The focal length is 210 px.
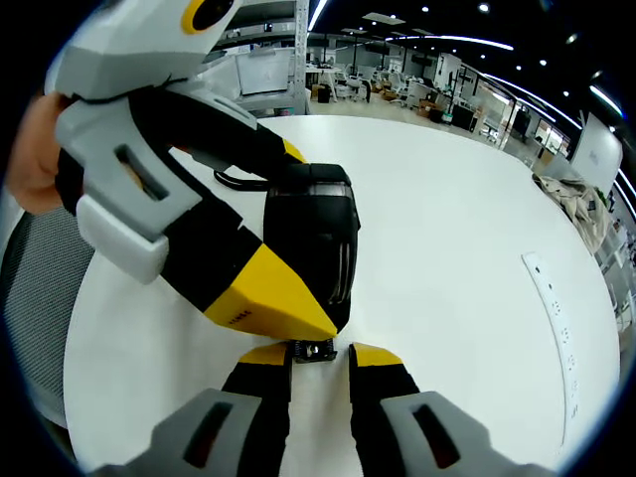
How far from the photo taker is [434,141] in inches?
15.49

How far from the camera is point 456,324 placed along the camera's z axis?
0.134 meters

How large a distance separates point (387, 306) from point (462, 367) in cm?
8.1

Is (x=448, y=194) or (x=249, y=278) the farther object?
(x=448, y=194)

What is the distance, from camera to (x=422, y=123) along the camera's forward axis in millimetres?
3019

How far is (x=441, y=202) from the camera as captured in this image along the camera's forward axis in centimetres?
23.5

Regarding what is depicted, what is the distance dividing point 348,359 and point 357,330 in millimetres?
21

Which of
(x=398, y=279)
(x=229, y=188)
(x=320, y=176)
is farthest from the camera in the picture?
(x=229, y=188)

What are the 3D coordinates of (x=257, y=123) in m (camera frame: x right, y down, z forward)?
(-0.040, -0.077, 0.112)

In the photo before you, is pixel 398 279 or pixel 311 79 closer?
pixel 398 279

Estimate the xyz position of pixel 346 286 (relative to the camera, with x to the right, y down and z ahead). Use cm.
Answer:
(1.1, 1.9, 9.3)

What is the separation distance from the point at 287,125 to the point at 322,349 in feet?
1.372

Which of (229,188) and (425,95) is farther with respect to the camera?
(425,95)

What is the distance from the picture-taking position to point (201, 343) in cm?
11.9

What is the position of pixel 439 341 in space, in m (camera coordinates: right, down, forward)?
(0.087, 0.071, 0.127)

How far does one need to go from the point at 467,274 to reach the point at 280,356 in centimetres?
17.8

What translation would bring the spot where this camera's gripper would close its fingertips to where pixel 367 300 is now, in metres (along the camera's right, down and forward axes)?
(0.029, -0.021, 0.023)

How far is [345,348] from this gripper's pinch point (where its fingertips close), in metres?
0.013

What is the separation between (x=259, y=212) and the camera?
205 mm

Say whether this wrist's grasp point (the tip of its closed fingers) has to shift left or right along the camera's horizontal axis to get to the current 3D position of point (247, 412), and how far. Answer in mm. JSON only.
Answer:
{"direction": "left", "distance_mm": 27}

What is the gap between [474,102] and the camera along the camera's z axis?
310.9 cm

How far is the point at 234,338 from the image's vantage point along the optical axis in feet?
0.409

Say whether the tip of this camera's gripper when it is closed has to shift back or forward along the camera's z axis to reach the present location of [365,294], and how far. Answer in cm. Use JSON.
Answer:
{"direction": "forward", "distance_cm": 2.6}

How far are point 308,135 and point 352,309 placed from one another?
1.047ft

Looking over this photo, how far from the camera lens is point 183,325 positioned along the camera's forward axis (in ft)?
0.411

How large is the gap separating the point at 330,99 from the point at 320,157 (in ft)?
13.920

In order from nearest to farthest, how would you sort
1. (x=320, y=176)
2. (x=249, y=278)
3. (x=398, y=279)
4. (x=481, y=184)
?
(x=249, y=278) → (x=320, y=176) → (x=398, y=279) → (x=481, y=184)
